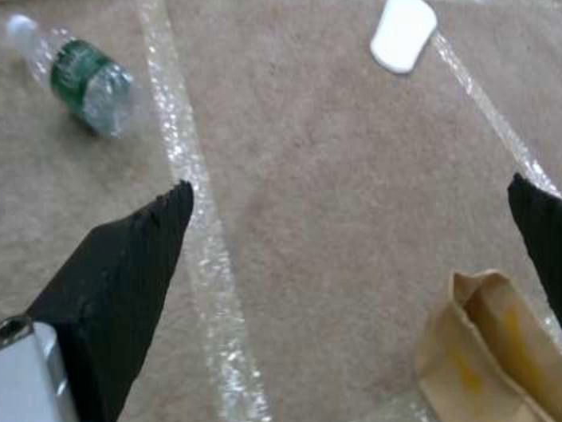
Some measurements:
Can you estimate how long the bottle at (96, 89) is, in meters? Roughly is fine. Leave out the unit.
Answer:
0.17
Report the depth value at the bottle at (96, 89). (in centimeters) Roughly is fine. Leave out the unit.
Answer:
41
